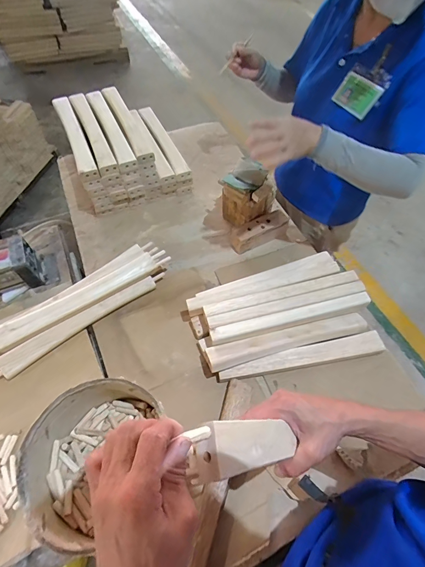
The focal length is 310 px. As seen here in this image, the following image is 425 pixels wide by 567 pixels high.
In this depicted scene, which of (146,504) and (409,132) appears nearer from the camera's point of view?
(146,504)

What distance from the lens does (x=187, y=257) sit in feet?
2.775

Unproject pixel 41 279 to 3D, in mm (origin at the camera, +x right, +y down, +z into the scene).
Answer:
(-422, -10, 772)

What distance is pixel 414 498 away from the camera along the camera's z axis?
33.7 centimetres

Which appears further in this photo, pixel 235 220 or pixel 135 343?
pixel 235 220

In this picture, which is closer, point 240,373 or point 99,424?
point 99,424

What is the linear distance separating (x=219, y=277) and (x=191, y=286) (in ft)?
0.247

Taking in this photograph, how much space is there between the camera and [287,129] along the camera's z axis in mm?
569

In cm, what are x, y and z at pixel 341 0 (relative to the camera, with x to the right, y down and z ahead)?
(27.1, -59.4, 65.7)

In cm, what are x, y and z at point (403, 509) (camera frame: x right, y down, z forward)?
(19.4, 23.0, 31.8)

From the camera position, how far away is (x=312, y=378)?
67.7 centimetres

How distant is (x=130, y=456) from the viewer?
0.250 metres

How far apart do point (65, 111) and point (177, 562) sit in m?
1.010

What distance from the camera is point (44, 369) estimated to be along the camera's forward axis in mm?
701

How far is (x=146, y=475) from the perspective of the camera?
9.07 inches

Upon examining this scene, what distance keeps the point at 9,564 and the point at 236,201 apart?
826 millimetres

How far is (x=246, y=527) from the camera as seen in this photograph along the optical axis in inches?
21.14

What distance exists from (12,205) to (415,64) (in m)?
1.973

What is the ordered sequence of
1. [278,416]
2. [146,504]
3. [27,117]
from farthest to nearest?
[27,117] > [278,416] > [146,504]

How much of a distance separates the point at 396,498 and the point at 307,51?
0.904 metres

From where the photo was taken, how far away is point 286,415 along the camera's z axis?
14.99 inches

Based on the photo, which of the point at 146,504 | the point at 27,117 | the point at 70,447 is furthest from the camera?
the point at 27,117

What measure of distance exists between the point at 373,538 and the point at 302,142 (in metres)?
0.559
